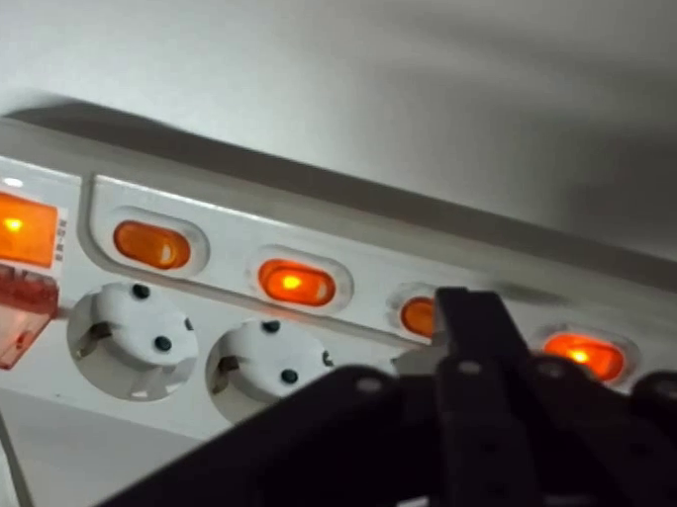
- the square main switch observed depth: 20.9 cm
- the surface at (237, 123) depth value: 22.8 cm
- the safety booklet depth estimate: No safety booklet in this image
